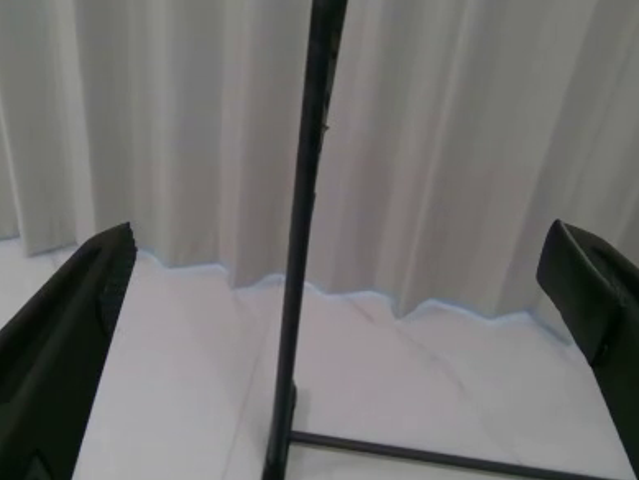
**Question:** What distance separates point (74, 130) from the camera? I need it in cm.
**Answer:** 121.6 cm

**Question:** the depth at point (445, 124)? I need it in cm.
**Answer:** 115.4 cm

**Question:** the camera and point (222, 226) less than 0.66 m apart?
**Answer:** no

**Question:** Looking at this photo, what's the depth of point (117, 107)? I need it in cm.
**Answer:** 121.5 cm

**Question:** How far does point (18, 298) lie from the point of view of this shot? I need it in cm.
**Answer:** 118.0 cm

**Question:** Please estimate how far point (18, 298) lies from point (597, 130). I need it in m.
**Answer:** 1.333 m

